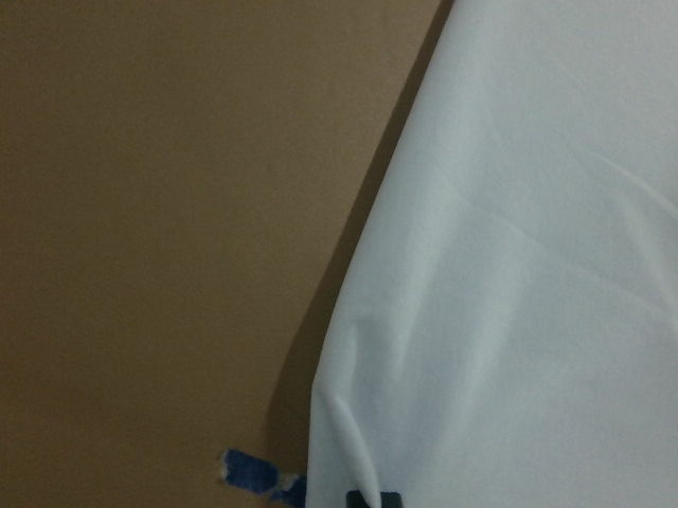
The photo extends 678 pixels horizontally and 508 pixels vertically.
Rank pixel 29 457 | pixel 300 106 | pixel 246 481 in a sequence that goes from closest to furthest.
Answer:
pixel 29 457
pixel 246 481
pixel 300 106

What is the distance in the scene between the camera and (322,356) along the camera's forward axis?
0.168 metres

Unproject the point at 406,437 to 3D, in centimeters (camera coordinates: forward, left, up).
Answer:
(17.1, -2.3, -6.3)

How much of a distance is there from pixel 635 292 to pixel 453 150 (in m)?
0.116

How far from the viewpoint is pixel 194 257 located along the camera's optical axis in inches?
6.21

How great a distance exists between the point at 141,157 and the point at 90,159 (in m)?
0.014

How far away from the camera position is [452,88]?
0.666 feet

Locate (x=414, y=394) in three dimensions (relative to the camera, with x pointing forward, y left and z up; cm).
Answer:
(17.5, -2.7, -4.9)

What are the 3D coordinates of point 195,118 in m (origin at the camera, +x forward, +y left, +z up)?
(0.162, 0.047, 0.046)

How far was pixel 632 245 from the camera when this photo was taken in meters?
0.236

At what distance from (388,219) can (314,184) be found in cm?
3.1

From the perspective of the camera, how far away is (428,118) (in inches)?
7.76

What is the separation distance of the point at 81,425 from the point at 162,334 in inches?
1.31

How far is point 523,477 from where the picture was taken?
196mm

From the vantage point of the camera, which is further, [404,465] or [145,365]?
[404,465]

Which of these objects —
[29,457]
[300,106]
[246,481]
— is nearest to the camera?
[29,457]

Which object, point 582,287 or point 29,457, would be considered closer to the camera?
point 29,457

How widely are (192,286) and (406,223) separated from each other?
0.082 metres

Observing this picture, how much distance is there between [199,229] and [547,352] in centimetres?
15.0

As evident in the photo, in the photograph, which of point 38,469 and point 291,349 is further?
point 291,349

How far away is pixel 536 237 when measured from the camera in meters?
0.213

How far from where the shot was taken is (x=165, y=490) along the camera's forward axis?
14.8 cm

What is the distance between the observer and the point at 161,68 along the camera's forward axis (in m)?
0.160
